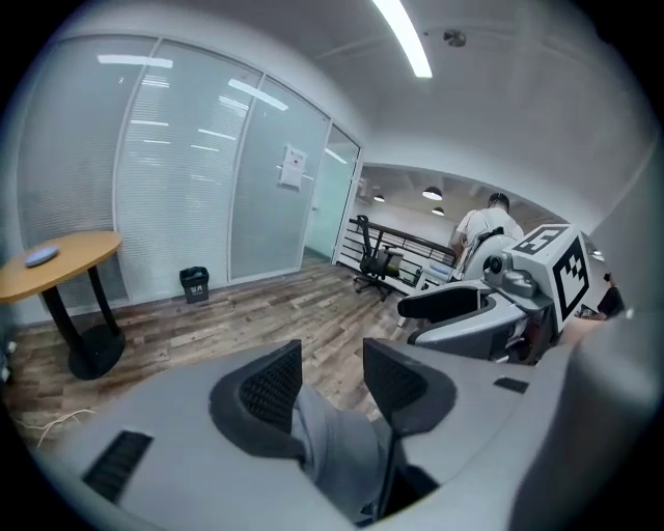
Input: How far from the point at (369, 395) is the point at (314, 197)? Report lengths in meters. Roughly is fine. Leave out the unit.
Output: 2.5
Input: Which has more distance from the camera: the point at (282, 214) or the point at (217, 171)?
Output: point at (282, 214)
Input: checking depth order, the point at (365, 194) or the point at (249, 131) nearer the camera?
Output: point at (249, 131)
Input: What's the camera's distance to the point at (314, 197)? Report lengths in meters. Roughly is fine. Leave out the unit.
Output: 2.3
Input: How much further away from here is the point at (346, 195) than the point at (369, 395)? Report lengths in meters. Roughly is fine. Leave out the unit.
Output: 1.9
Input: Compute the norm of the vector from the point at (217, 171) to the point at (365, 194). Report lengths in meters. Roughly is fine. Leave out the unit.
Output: 4.8
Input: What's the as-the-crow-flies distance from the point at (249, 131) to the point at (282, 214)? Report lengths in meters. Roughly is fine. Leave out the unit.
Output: 1.0
